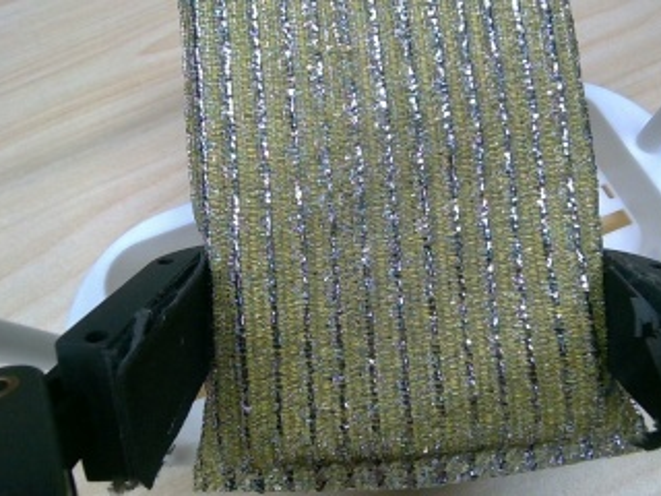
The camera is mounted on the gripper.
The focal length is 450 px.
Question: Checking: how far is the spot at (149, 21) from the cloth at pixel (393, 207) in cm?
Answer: 15.2

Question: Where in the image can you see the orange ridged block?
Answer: not in the image

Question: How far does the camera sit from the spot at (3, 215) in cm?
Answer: 16.0

